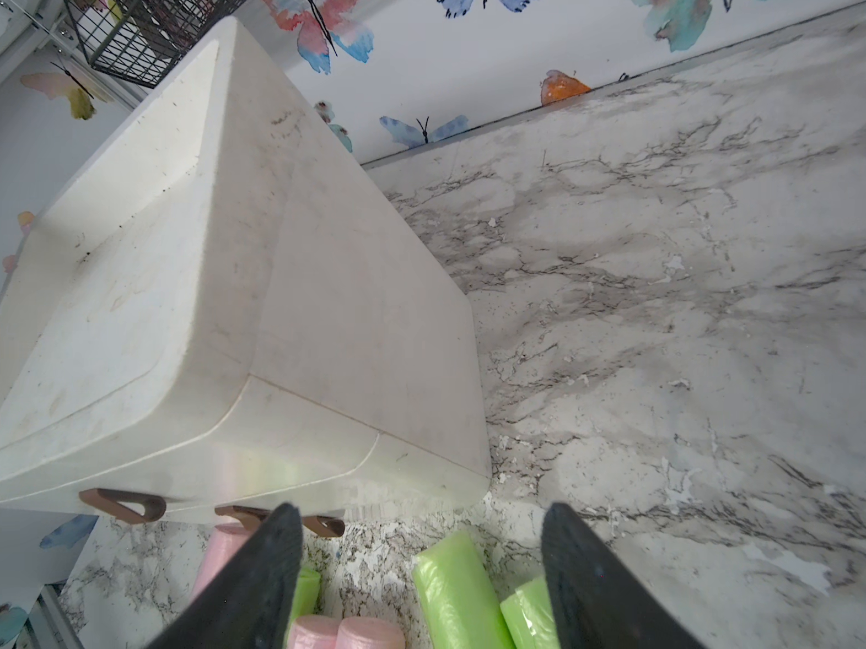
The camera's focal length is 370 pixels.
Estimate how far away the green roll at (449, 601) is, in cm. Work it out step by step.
Physical size ~ 4.8 cm
Edges: (422, 611), (493, 587)
Size in the image = sqrt((493 - 422)**2 + (611 - 587)**2) = 75 px
Distance from the camera = focal length * physical size / size in the image = 370 * 4.8 / 75 = 23.7 cm
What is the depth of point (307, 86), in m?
0.566
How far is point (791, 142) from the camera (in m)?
0.283
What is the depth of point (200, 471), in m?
0.164
